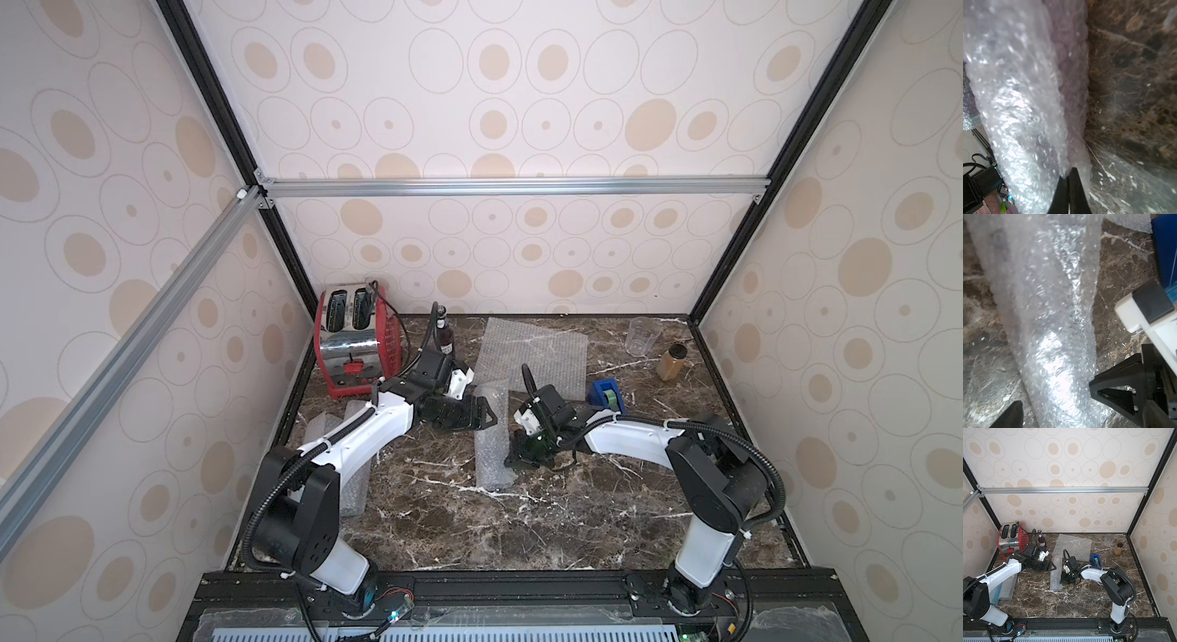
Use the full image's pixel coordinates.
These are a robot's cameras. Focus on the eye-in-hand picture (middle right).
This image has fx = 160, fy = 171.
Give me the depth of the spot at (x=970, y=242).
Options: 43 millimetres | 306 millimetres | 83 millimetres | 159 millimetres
159 millimetres
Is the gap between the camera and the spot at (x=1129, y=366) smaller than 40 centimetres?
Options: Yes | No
Yes
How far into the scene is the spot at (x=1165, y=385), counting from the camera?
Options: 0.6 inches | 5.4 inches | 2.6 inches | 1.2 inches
5.4 inches
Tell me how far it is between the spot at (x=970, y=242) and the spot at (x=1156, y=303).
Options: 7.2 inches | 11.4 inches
7.2 inches
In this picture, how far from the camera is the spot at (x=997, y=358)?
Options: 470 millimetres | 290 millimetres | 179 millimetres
179 millimetres
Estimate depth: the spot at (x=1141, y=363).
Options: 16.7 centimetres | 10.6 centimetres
16.7 centimetres
